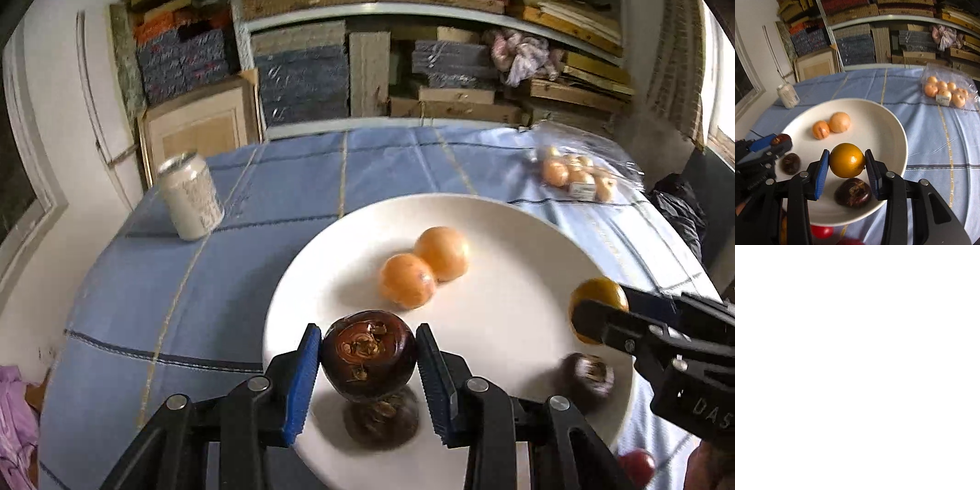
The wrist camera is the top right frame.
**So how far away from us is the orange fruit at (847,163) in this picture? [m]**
0.099

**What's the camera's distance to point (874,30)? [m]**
0.857

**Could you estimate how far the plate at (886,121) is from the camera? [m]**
0.207

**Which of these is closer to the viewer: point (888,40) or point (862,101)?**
point (862,101)

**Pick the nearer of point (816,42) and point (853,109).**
point (853,109)

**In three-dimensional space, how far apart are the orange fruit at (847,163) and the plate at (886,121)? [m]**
0.130

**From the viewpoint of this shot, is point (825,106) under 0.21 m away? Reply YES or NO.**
NO

